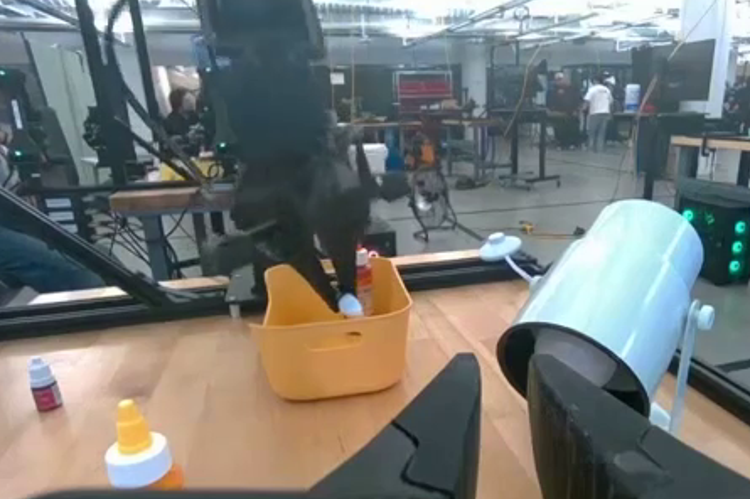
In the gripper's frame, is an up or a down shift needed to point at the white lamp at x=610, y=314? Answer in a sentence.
In the tool frame, the vertical direction toward the white lamp at x=610, y=314 is down.

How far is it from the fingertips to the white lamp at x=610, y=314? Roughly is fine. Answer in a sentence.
Measured at the fingertips, my distance to the white lamp at x=610, y=314 is 0.24 meters.

